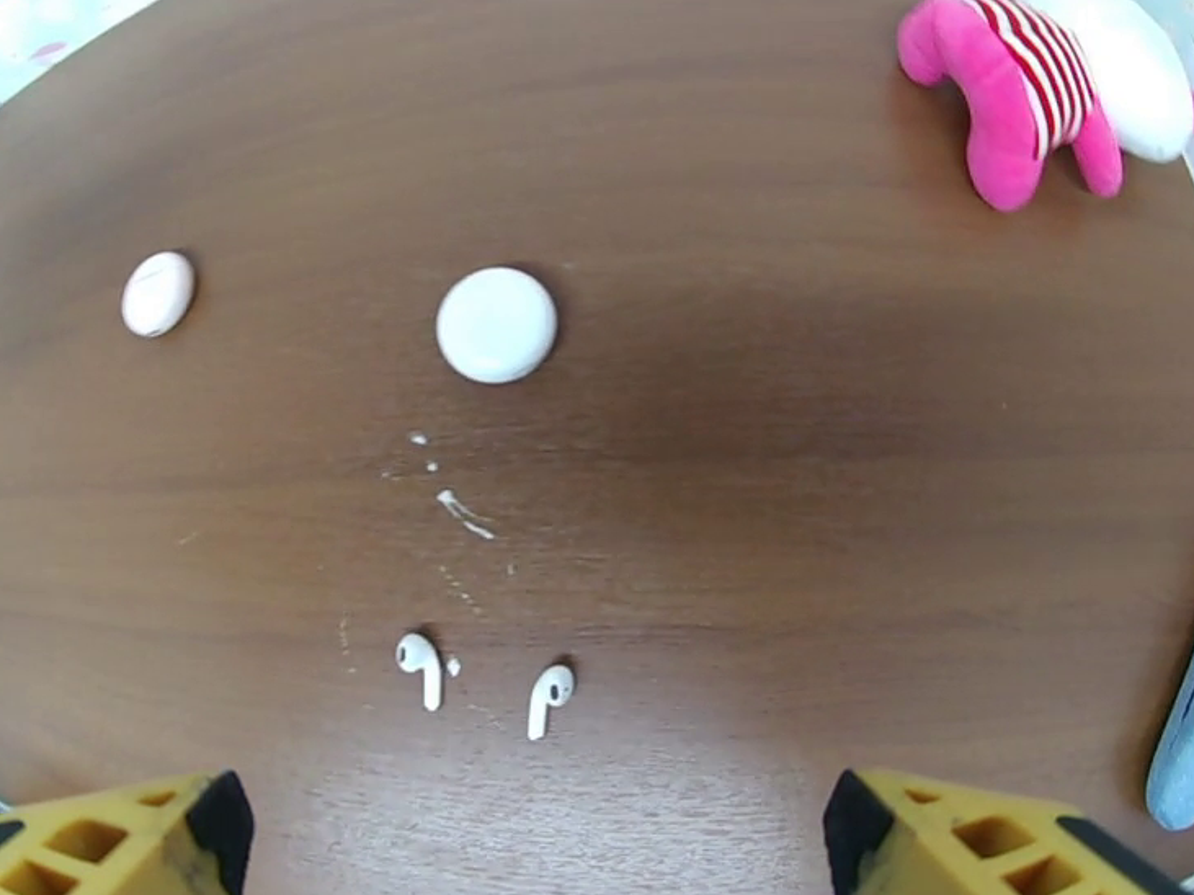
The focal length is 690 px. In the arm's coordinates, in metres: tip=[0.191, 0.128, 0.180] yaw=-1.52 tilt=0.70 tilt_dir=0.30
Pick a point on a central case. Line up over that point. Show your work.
Central case: pixel (497, 327)
Going straight down, the gripper lands at: (646, 691)
Gap right in the image ≈ -0.055 m
Gap up in the image ≈ 0.144 m
Image right, in the arm's axes = (cos(yaw), sin(yaw)) = (cos(-1.52), sin(-1.52)) = (0.051, -0.999)
Image up, in the arm's axes = (-sin(yaw), cos(yaw)) = (0.999, 0.051)
Move = gap right × image right + gap up × image up = -0.055 × (0.051, -0.999) + 0.144 × (0.999, 0.051) = (0.141, 0.062) m
Target = tip + move = (0.191, 0.128) + (0.141, 0.062) = (0.332, 0.190) m
Distance to move = √(0.141² + 0.062²) = 0.154 m
Lined up before the move (within 0.02 m)? 0.154 ≥ 0.02, so no
